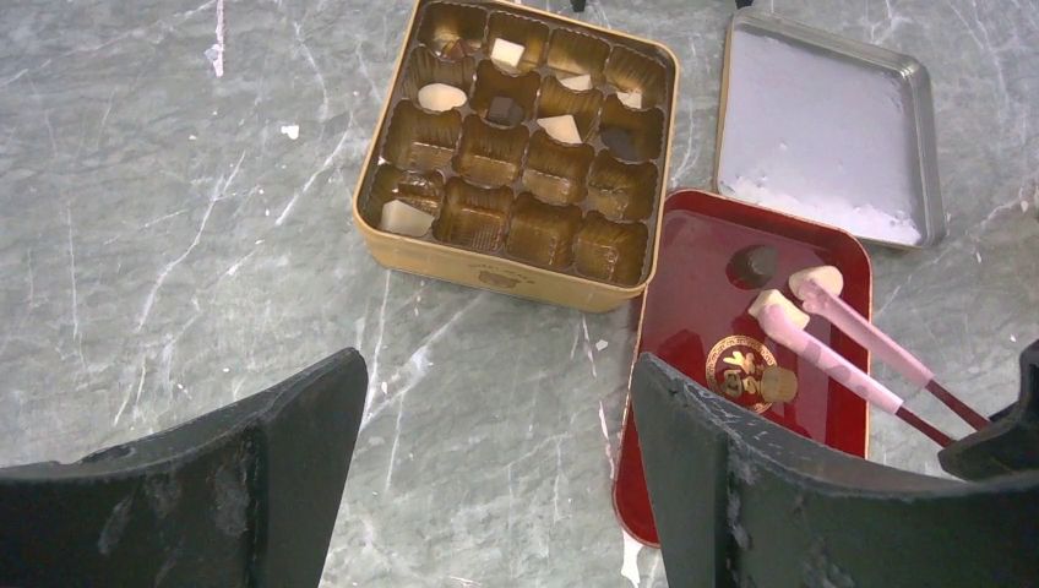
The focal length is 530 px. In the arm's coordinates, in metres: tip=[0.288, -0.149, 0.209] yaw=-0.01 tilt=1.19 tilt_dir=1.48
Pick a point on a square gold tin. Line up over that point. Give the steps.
Square gold tin: at (490, 268)
Where the gripper would land: (447, 414)
Gap right in the picture ≈ 0.018 m
Gap up in the picture ≈ 0.083 m
Picture right, in the arm's axes = (cos(yaw), sin(yaw)) = (cos(-0.01), sin(-0.01)) = (1.000, -0.010)
Picture up, in the arm's axes = (-sin(yaw), cos(yaw)) = (0.010, 1.000)
Move = gap right × picture right + gap up × picture up = 0.018 × (1.000, -0.010) + 0.083 × (0.010, 1.000) = (0.019, 0.083) m
Target = tip + move = (0.288, -0.149) + (0.019, 0.083) = (0.307, -0.066) m
Distance to move = √(0.019² + 0.083²) = 0.085 m
Lined up already (within 0.02 m)? 0.085 ≥ 0.02, so no
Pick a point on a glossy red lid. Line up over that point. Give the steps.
Glossy red lid: at (692, 282)
Where the gripper would land: (447, 414)
Gap right in the picture ≈ 0.170 m
Gap up in the picture ≈ 0.097 m
Picture right, in the arm's axes = (cos(yaw), sin(yaw)) = (cos(-0.01), sin(-0.01)) = (1.000, -0.010)
Picture up, in the arm's axes = (-sin(yaw), cos(yaw)) = (0.010, 1.000)
Move = gap right × picture right + gap up × picture up = 0.170 × (1.000, -0.010) + 0.097 × (0.010, 1.000) = (0.171, 0.095) m
Target = tip + move = (0.288, -0.149) + (0.171, 0.095) = (0.459, -0.054) m
Distance to move = √(0.171² + 0.095²) = 0.196 m
Lined up already (within 0.02 m)? 0.196 ≥ 0.02, so no
